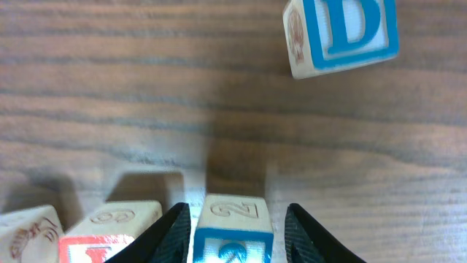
(1) To put the cube @ (31,232) dead centre, is aiming the camera a bit more to the left the correct fix?
Solution: yes
(2) If the image were flipped left-to-right, on which side of the cube @ (31,232) would the block @ (234,234) be, right or left?
Solution: left
